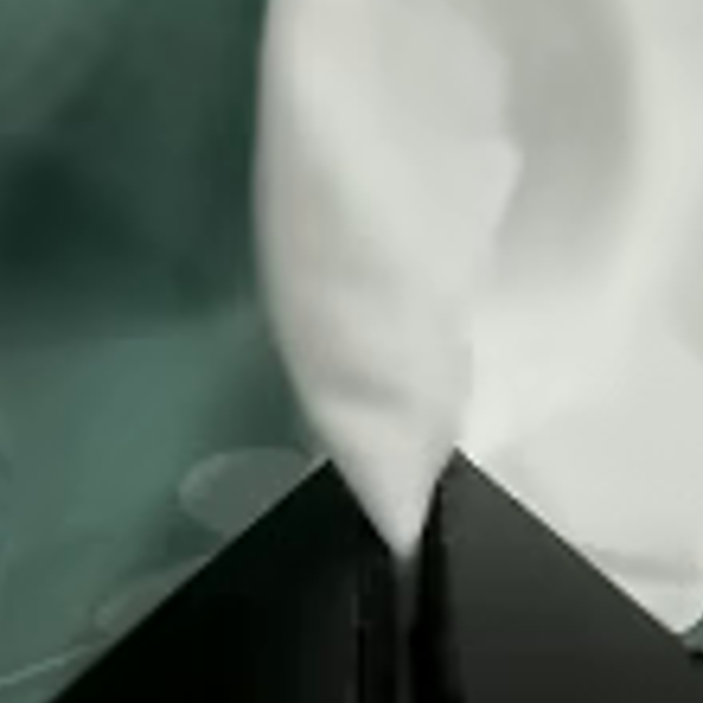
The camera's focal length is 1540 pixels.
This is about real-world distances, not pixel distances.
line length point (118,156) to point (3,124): 1.4 cm
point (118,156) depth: 15.0 cm
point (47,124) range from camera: 14.2 cm
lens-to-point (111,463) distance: 18.1 cm
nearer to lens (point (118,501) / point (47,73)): Point (47,73)
